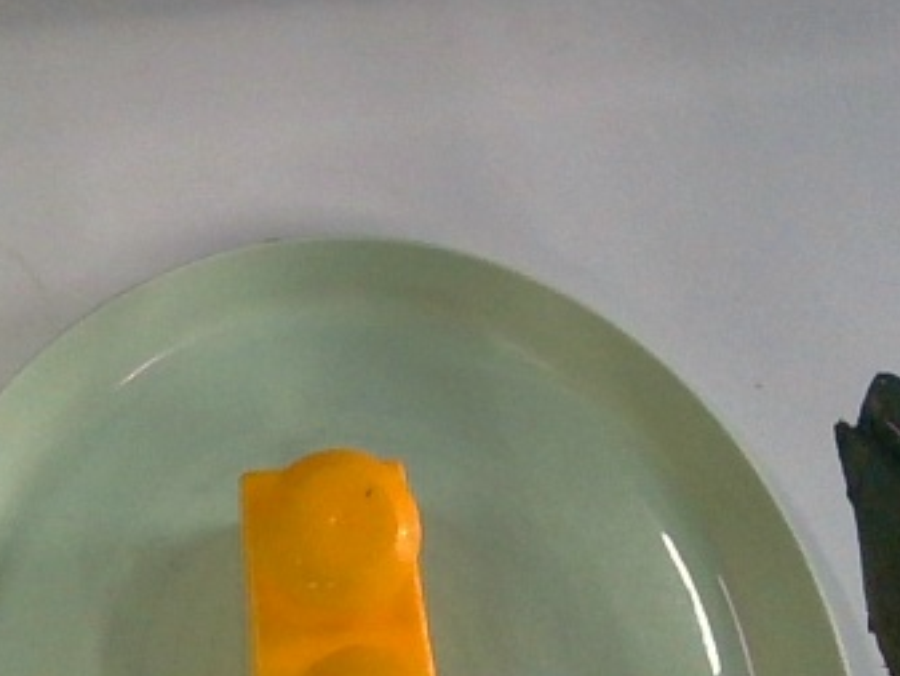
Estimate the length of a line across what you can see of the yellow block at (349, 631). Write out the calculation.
Real span ≈ 2.8 cm
Opposite edges: (248, 642), (429, 624)
Span in pixels = sqrt((429 - 248)^2 + (642 - 624)^2) = 182 px
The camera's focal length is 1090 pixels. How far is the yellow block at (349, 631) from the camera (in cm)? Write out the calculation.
Depth = focal length * real span / span in pixels = 1090 * 2.8 / 182 = 16.8 cm
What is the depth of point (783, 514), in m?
0.22
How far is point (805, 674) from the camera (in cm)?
20.8
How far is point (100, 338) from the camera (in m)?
0.24
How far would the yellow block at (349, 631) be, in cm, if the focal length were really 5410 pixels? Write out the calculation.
Depth = focal length * real span / span in pixels = 5410 * 2.8 / 182 = 83.2 cm
